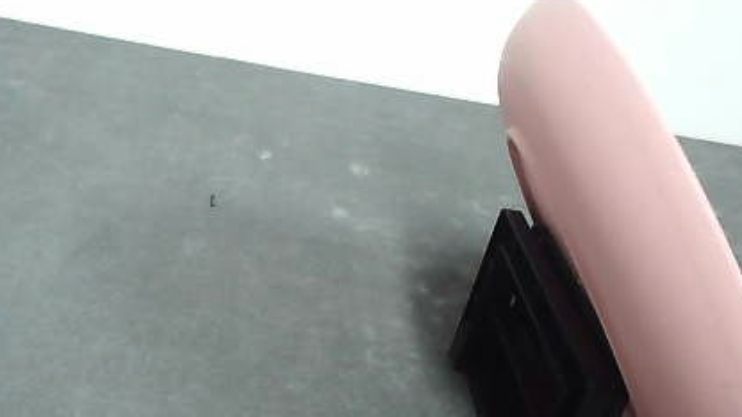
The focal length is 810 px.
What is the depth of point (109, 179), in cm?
47.3
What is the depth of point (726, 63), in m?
0.703
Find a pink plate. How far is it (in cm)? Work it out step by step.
Pixel: (607, 179)
Edges: (595, 305), (728, 244)
Size in pixels = √((728 - 595)² + (305 - 244)²) = 146 px
True size ≈ 3.8 cm
Distance from the camera = focal length · true size / size in pixels = 810 · 3.8 / 146 = 21.1 cm
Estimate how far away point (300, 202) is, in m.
0.491
